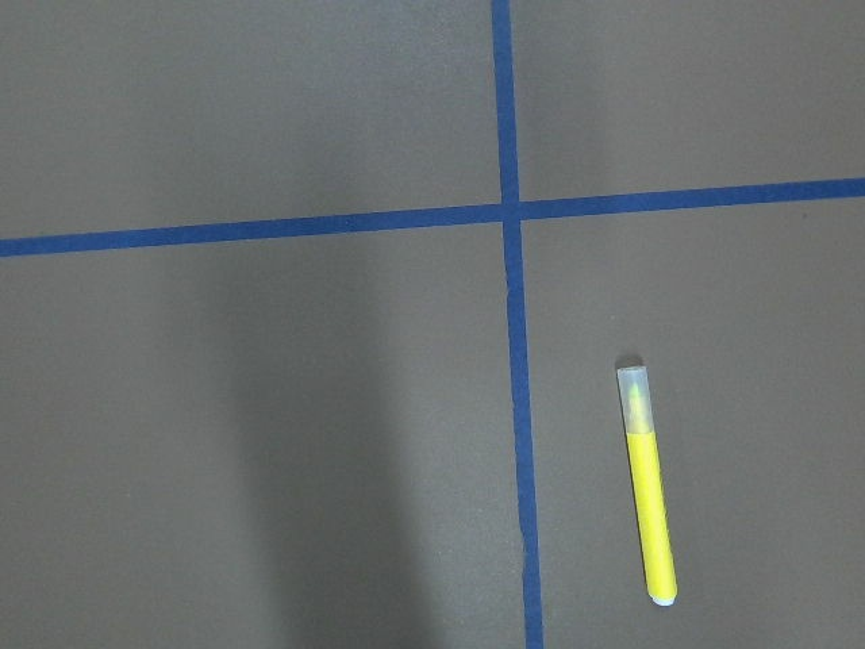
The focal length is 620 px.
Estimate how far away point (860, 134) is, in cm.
33.9
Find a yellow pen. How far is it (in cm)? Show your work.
Location: (658, 567)
Opposite edges: (631, 366), (664, 605)
Size in the image = sqrt((664 - 631)**2 + (605 - 366)**2) = 241 px
Real size ~ 13.4 cm
Distance = focal length * real size / size in the image = 620 * 13.4 / 241 = 34.5 cm
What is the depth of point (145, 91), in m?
0.35
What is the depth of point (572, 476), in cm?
35.5
